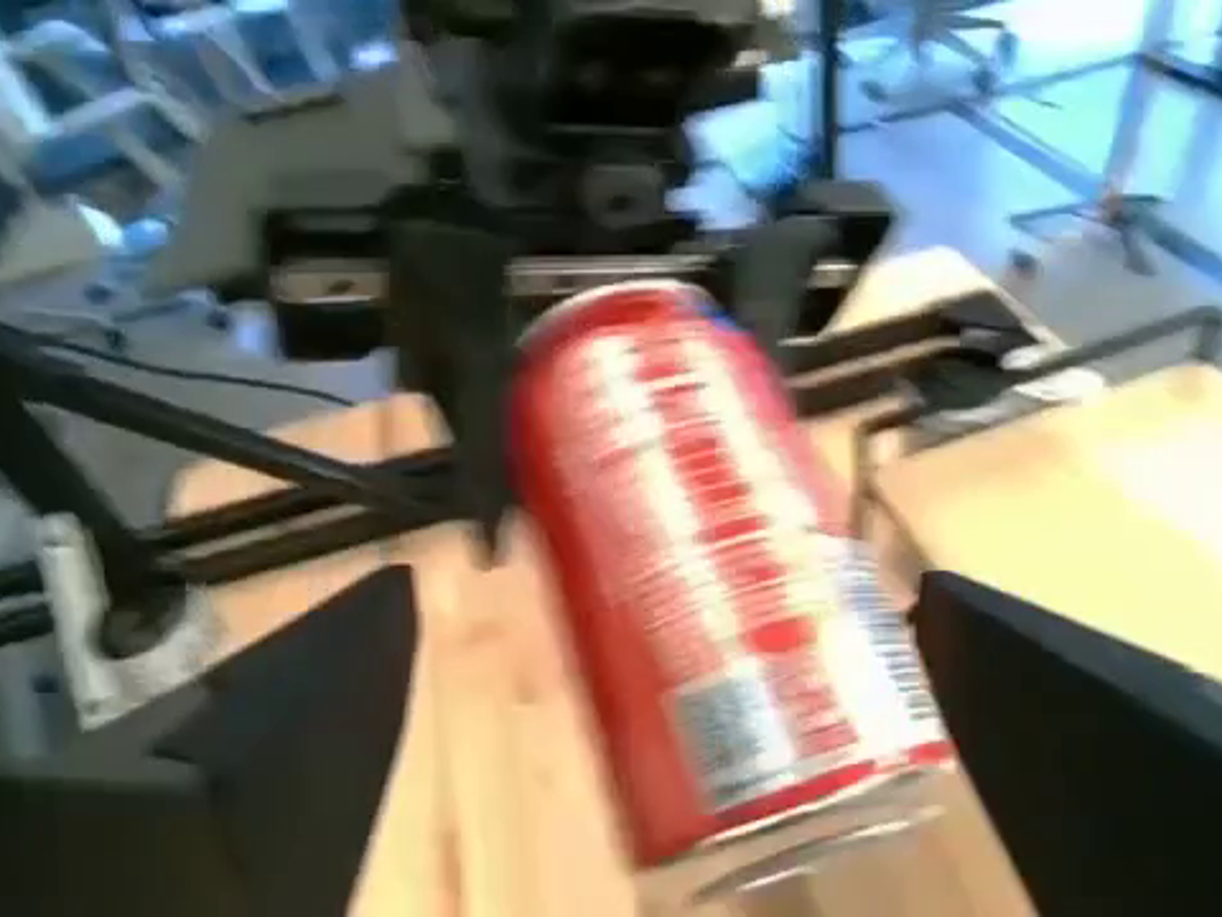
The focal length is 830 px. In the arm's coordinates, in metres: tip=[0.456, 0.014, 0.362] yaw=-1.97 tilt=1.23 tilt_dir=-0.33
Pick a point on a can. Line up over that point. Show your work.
Can: at (709, 599)
Spot straight below the gripper: (719, 759)
Gap right in the image ≈ 0.002 m
Gap up in the image ≈ 0.026 m
Image right, in the arm's axes = (cos(yaw), sin(yaw)) = (cos(-1.97), sin(-1.97)) = (-0.389, -0.921)
Image up, in the arm's axes = (-sin(yaw), cos(yaw)) = (0.921, -0.389)
Move = gap right × image right + gap up × image up = 0.002 × (-0.389, -0.921) + 0.026 × (0.921, -0.389) = (0.023, -0.012) m
Target = tip + move = (0.456, 0.014) + (0.023, -0.012) = (0.479, 0.002) m
Length of the move = √(0.023² + (-0.012)²) = 0.026 m
Lined up before moving (within 0.02 m)? 0.026 ≥ 0.02, so no
